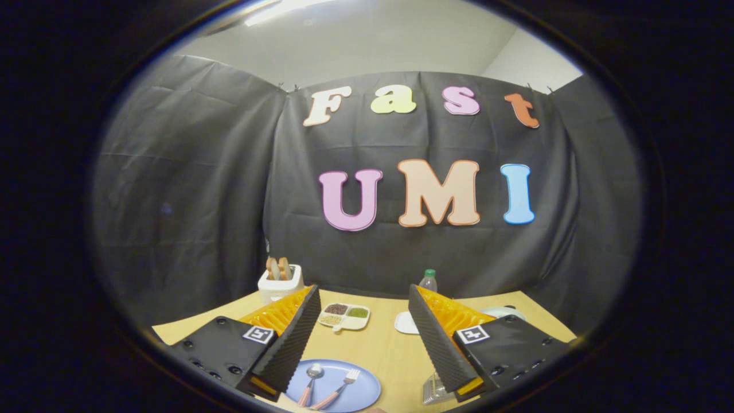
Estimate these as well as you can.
Operator: please estimate depth for pixel (417, 163)
Tell me briefly.
Robot: 761 mm, roughly.
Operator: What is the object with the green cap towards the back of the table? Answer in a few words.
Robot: A clear bottle
Operator: Between pixel (359, 339) and pixel (492, 290), how far is it? Tell me briefly.
Robot: Estimated: 620 mm.
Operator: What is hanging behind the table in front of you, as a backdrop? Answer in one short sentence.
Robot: A black cloth with colourful letters on it hangs behind the table.
Operator: what depth is pixel (360, 264) at
Answer in a sentence.
Robot: I'd estimate 808 mm.
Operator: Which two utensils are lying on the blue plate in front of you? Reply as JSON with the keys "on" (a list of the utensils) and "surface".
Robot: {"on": ["spoon", "fork"], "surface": "blue plate"}
Operator: Which is closer: the wooden table seen at (384, 350), pixel (402, 304)? Tell me briefly.
Robot: The wooden table seen at (384, 350), it seems.
